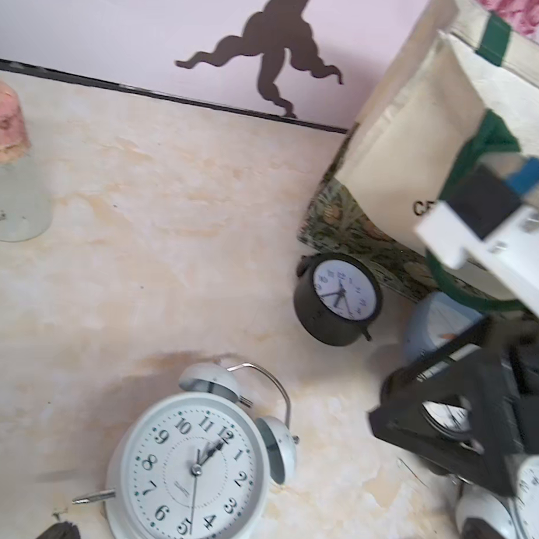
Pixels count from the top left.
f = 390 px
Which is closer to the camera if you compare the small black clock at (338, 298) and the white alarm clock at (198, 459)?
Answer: The white alarm clock
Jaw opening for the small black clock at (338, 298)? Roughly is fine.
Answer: 9 centimeters
